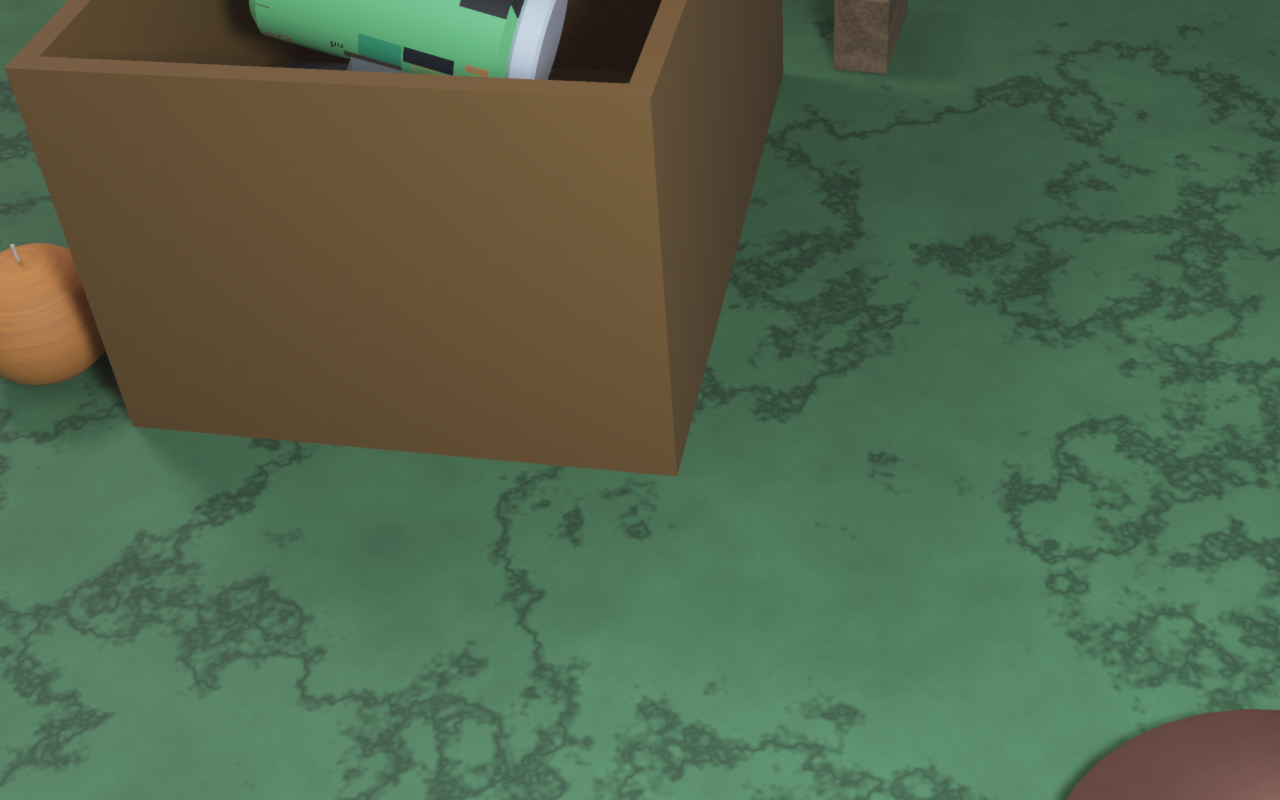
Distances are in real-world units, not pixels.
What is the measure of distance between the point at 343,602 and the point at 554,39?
0.317 meters

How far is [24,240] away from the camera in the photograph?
1.043 meters

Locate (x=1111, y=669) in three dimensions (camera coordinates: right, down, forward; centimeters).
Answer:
(20.8, 11.9, 73.3)

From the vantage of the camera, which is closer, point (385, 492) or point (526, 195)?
point (526, 195)

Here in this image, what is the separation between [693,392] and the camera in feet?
2.862

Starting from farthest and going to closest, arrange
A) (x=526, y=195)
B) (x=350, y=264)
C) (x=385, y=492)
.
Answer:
(x=385, y=492)
(x=350, y=264)
(x=526, y=195)

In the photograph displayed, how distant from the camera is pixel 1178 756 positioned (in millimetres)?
681

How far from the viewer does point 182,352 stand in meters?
0.856

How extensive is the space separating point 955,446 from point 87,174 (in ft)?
1.464

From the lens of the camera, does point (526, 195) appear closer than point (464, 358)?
Yes

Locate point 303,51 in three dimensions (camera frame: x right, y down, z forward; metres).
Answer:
(-0.213, -0.221, 1.054)

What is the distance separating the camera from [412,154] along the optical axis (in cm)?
74.3

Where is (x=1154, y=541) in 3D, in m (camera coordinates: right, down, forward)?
(0.244, 0.067, 0.789)

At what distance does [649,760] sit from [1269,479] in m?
0.341

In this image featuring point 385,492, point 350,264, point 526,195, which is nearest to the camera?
point 526,195

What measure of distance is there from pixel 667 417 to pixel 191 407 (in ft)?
0.851

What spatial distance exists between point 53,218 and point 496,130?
1.499ft

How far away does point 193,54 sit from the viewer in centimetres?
91.0

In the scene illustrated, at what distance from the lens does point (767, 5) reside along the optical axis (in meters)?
1.030

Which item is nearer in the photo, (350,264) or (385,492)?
(350,264)

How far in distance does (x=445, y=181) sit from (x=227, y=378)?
0.190 m

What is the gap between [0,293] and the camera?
0.884 meters

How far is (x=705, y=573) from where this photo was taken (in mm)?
792
